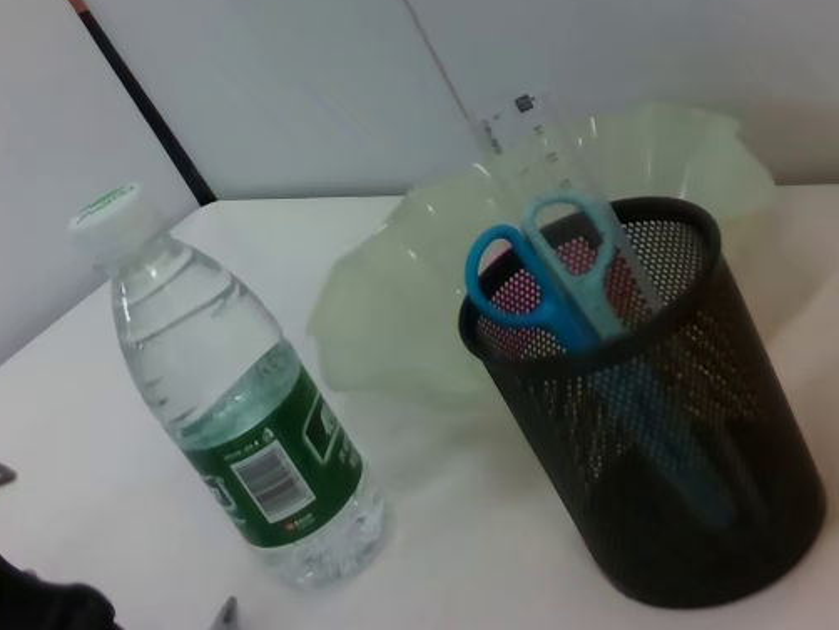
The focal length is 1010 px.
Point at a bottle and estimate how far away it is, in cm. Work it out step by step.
Pixel: (239, 413)
Edges: (101, 198), (351, 573)
Span in pixels = √((351 - 101)² + (573 - 198)²) = 451 px
Real span ≈ 18.1 cm
Distance from the camera = focal length × real span / span in pixels = 1010 × 18.1 / 451 = 40.5 cm
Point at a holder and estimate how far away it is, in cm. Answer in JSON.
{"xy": [672, 463], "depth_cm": 29.7}
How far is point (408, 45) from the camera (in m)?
0.632
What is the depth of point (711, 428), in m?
0.294
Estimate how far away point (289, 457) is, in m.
0.385
